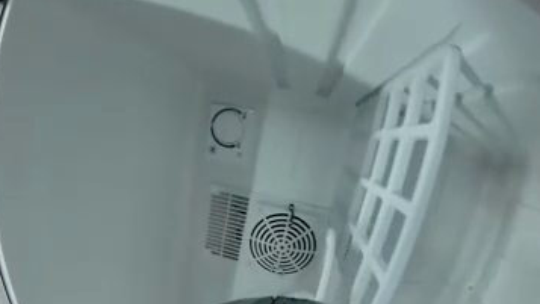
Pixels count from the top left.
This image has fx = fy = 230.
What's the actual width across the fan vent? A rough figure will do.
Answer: 8 cm
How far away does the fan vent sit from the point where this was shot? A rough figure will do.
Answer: 26 cm
